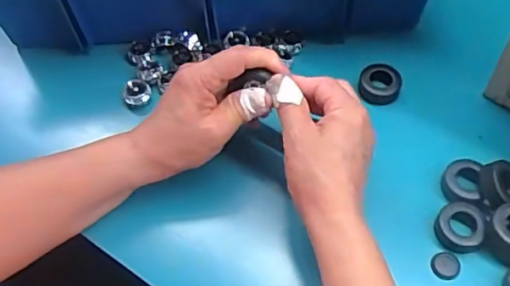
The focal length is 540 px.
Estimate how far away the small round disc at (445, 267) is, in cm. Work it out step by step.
Endpoints: (430, 266), (460, 266)
Physical span ≈ 2.2 cm
Span in pixels = 460 - 430 = 30 px
Depth = focal length · physical span / span in pixels = 540 · 2.2 / 30 = 39.6 cm
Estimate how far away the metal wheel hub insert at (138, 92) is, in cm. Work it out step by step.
Endpoints: (123, 92), (151, 92)
Physical span ≈ 2.7 cm
Span in pixels = 151 - 123 = 28 px
Depth = focal length · physical span / span in pixels = 540 · 2.7 / 28 = 52.1 cm
